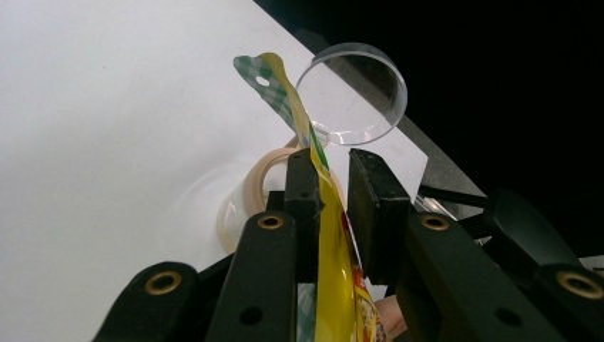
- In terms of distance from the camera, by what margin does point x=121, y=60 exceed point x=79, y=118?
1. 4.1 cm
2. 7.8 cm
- 1
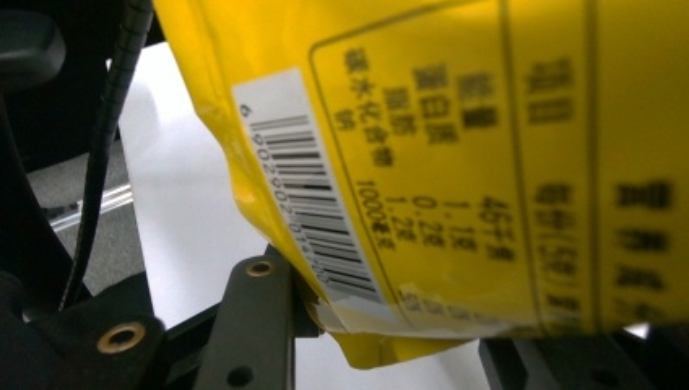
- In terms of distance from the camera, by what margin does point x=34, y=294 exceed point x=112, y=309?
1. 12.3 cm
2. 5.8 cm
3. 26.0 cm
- 2
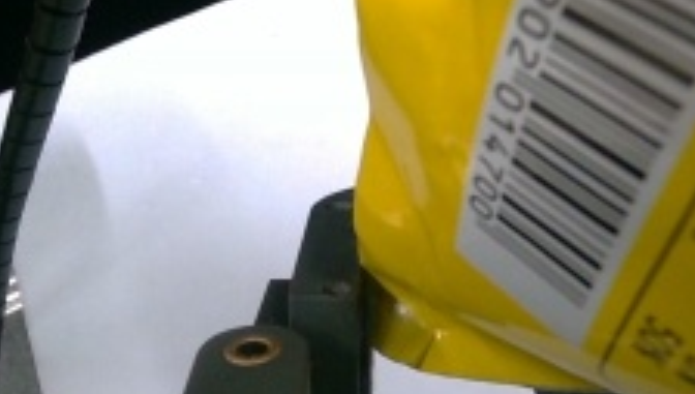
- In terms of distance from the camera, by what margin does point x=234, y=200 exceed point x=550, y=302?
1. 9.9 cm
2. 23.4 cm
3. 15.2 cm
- 2
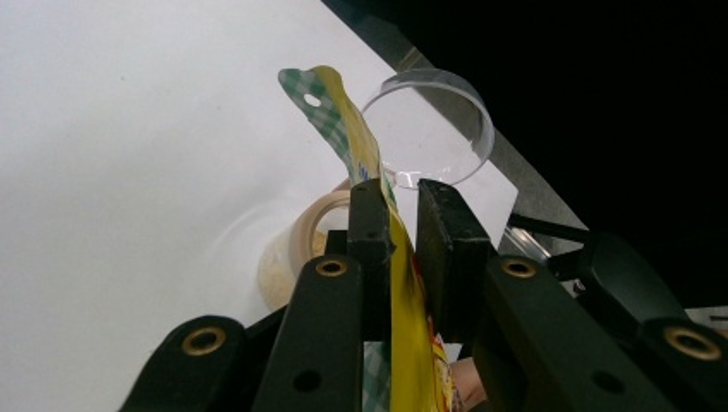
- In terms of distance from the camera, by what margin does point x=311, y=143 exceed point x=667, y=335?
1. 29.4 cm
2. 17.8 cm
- 1
